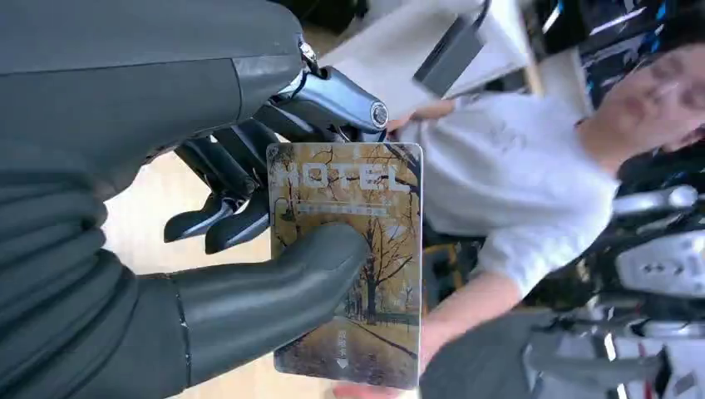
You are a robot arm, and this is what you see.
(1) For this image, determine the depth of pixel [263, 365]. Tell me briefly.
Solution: Estimated at 34.2 cm.
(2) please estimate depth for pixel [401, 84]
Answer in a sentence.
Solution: Pixel [401, 84] sits about 39.7 cm away.
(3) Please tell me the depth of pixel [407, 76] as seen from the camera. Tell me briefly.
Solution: Around 38.3 cm.
